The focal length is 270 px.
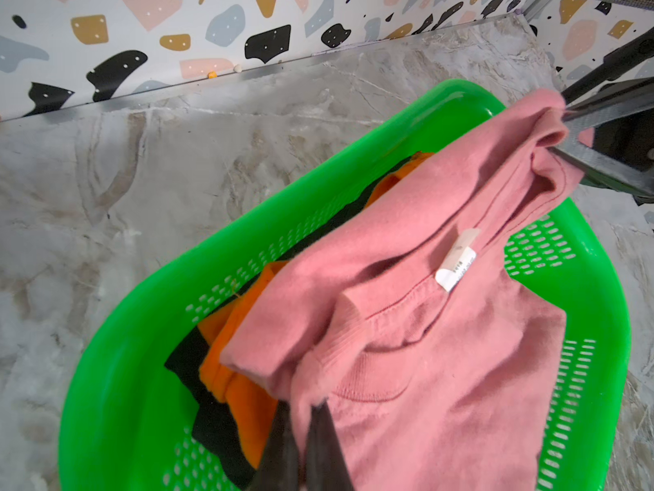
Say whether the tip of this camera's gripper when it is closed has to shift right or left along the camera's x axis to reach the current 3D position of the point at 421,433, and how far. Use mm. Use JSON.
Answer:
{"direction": "right", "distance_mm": 62}

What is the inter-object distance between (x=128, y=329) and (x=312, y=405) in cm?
7.7

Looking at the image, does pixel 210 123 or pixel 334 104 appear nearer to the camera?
pixel 210 123

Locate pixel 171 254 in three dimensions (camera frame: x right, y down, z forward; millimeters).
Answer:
(-115, 6, 193)

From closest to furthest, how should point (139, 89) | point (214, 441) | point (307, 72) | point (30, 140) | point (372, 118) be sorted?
point (214, 441)
point (30, 140)
point (139, 89)
point (307, 72)
point (372, 118)

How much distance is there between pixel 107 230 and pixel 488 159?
0.821ft

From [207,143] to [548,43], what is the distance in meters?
0.80

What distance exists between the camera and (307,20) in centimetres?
29.0

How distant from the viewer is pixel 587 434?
8.22 inches

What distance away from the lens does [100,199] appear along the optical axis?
183 mm

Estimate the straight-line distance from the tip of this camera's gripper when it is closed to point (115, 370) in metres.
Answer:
0.07

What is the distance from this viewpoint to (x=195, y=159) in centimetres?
22.0

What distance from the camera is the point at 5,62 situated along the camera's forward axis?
15.8 cm

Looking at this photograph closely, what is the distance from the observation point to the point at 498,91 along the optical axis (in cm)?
47.5

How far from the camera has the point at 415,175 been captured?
153 millimetres

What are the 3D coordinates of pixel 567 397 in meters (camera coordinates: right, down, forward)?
(0.193, 0.115, 0.234)

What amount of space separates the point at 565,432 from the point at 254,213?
0.886 ft

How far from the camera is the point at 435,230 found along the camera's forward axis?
152 millimetres

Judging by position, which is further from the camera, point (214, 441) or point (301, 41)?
point (301, 41)

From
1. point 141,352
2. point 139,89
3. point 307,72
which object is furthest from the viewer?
point 307,72

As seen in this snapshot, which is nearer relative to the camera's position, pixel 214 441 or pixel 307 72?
pixel 214 441

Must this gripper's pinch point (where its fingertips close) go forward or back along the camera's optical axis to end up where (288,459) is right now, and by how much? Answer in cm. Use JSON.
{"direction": "back", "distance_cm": 3.1}

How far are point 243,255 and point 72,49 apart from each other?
187 millimetres

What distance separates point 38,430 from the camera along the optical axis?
14.0cm

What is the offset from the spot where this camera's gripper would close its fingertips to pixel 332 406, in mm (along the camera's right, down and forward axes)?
(9, 7, 14)

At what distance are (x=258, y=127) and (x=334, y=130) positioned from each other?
3.28 inches

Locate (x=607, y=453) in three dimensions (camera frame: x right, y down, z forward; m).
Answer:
(0.193, 0.134, 0.201)
